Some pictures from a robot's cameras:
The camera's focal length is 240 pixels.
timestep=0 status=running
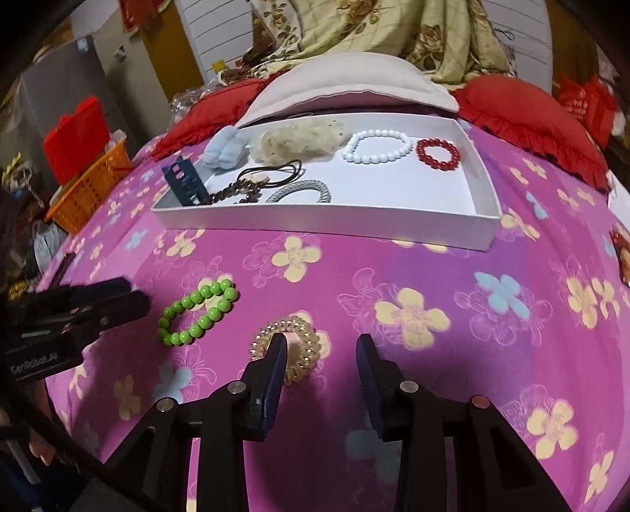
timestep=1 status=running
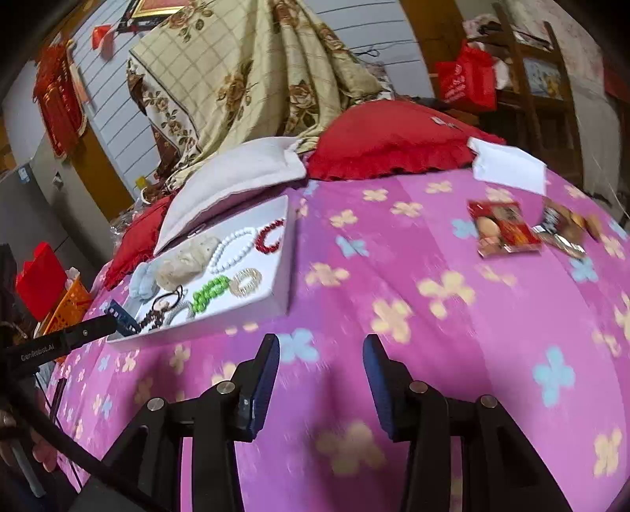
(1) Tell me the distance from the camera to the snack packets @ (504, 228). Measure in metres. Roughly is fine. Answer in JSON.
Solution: {"answer_m": 0.17}
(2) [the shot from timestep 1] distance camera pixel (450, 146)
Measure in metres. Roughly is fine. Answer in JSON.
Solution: {"answer_m": 0.30}
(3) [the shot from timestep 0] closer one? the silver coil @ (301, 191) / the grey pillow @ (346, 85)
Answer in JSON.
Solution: {"answer": "silver coil"}
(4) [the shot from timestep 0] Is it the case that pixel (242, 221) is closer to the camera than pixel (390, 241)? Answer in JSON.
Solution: {"answer": false}
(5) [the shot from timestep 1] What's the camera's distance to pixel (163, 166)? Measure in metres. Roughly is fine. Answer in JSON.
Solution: {"answer_m": 0.88}
